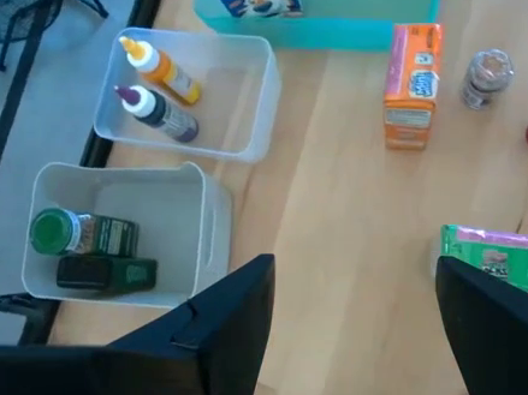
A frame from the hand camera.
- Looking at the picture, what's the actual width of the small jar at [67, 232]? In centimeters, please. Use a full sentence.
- The physical width of the small jar at [67, 232] comes out to 4 cm.
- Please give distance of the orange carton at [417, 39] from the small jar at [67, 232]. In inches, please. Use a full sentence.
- Measured point to point, the orange carton at [417, 39] and the small jar at [67, 232] are 14 in apart.
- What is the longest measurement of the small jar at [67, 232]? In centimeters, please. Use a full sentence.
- The true length of the small jar at [67, 232], not its pixel size, is 11 cm.
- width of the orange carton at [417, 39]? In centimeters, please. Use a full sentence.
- To fit around the orange carton at [417, 39], the fingers should spread 4 cm.
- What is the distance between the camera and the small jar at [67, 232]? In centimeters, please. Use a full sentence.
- The camera is separated from the small jar at [67, 232] by 36 cm.
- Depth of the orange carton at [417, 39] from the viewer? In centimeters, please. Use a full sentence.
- The range from the camera to the orange carton at [417, 39] is 30 cm.
